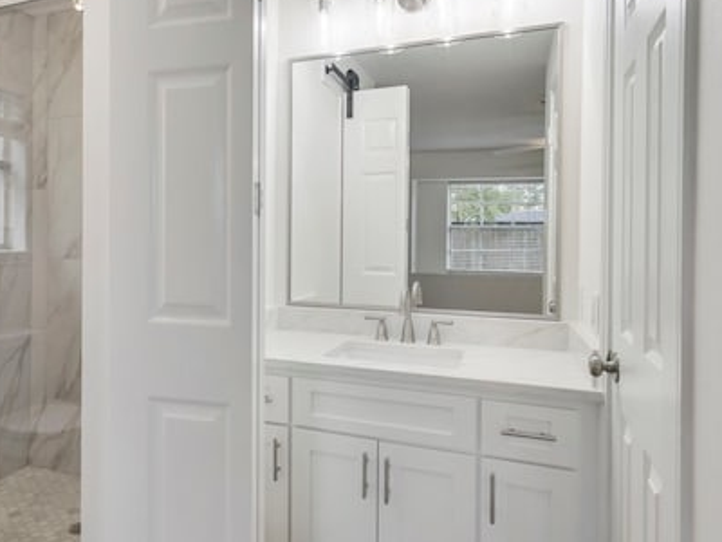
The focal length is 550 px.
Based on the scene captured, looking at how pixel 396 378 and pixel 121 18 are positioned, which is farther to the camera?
pixel 396 378

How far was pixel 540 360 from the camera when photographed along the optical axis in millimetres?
2084

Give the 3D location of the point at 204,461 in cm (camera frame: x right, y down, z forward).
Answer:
(-41, 49, 141)

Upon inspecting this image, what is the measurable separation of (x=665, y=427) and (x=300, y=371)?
1.18 meters

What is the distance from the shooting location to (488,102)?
7.59 feet

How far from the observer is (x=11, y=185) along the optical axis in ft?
8.23

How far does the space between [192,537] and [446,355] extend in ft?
3.79

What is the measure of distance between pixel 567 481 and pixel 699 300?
3.38 feet

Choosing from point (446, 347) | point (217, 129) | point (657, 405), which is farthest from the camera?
point (446, 347)

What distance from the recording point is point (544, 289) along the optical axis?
2.29 m

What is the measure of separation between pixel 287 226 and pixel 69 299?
3.73 ft

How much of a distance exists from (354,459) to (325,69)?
1.66 meters

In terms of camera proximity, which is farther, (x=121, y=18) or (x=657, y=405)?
(x=121, y=18)

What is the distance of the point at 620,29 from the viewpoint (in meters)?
1.51

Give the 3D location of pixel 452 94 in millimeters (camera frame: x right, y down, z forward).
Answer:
(370, -739, 2334)

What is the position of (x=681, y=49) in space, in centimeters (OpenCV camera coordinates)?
(49, -35, 91)

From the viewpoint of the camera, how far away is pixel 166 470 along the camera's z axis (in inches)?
56.3

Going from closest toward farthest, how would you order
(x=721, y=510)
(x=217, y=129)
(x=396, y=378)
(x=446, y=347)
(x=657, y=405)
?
(x=721, y=510)
(x=657, y=405)
(x=217, y=129)
(x=396, y=378)
(x=446, y=347)

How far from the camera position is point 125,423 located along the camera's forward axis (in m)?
1.45

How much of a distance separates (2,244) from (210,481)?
6.14 feet

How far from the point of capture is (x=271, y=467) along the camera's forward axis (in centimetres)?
200

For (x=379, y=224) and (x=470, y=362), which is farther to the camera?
(x=379, y=224)

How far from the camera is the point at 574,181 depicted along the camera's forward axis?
2.24m
